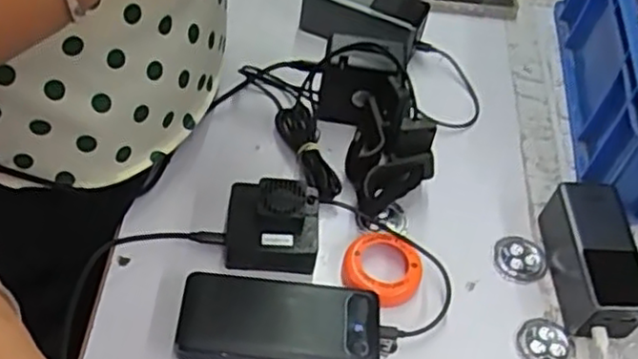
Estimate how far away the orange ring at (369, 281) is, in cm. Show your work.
Edges: (341, 270), (423, 270)
Actual size: about 7.0 cm
Size in the image = 423 - 341 = 82 px
Focal length: about 690 px
Distance = focal length * actual size / size in the image = 690 * 7.0 / 82 = 58.9 cm
